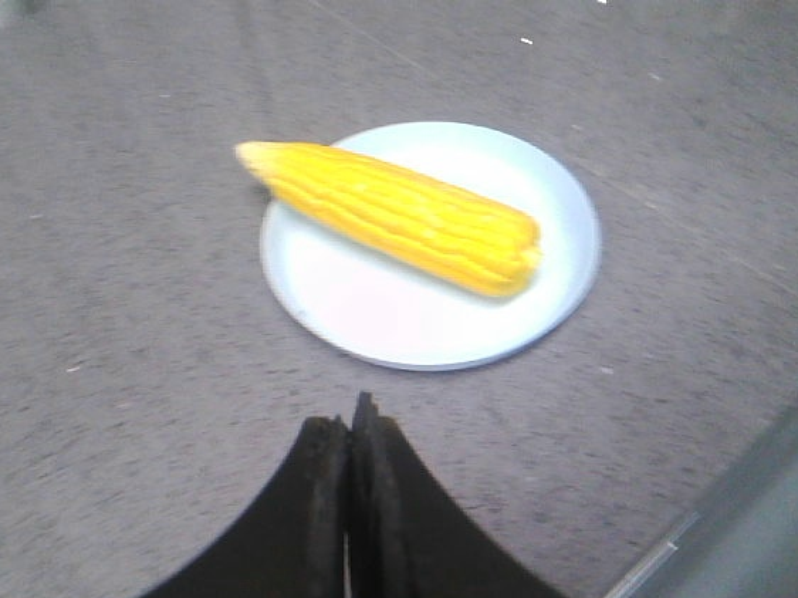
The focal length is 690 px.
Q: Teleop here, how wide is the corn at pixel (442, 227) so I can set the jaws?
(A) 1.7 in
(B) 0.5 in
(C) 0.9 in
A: (A)
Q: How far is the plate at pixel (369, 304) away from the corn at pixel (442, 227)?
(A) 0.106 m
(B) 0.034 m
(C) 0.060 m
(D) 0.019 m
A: (C)
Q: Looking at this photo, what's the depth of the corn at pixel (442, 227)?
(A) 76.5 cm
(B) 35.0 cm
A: (B)
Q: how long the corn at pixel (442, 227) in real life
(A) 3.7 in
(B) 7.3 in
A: (B)
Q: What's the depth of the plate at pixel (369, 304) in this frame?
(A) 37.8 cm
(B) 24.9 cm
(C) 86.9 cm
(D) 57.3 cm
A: (A)
